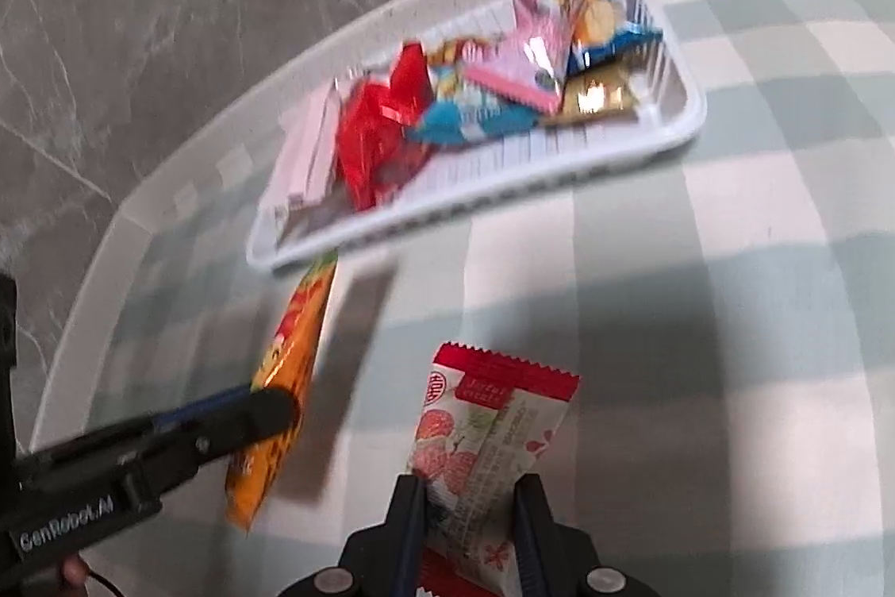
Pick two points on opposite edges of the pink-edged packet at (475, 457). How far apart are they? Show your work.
Actual span ≈ 6.5 cm
Edges: (429, 592), (511, 357)
Span in the image = √((511 − 429)² + (592 − 357)²) = 249 px
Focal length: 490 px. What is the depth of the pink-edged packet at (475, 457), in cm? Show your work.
Depth = focal length × actual span ÷ span in the image = 490 × 6.5 ÷ 249 = 12.8 cm
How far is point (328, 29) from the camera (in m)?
0.328
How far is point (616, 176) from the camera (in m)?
0.205
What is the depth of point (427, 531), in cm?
11.7
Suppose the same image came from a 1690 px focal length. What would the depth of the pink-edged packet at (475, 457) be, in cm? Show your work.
Depth = focal length × actual span ÷ span in the image = 1690 × 6.5 ÷ 249 = 44.1 cm
